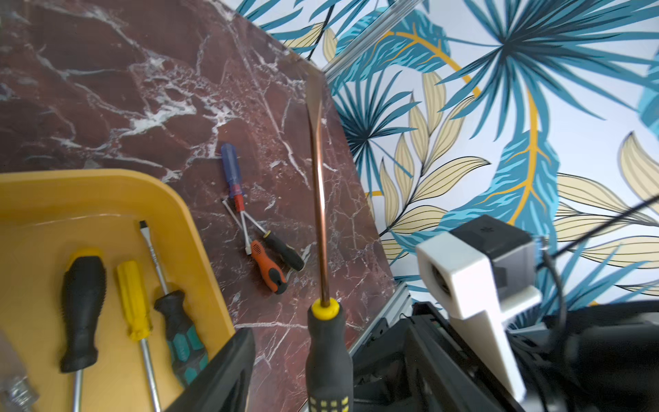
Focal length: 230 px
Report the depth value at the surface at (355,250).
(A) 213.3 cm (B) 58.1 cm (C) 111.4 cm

B

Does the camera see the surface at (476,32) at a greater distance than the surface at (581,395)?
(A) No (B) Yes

B

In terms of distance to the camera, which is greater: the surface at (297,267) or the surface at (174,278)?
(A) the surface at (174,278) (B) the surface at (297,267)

B

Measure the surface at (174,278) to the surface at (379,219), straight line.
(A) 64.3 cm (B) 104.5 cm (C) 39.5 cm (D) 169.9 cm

A

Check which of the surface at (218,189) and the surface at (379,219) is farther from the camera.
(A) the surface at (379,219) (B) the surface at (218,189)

A

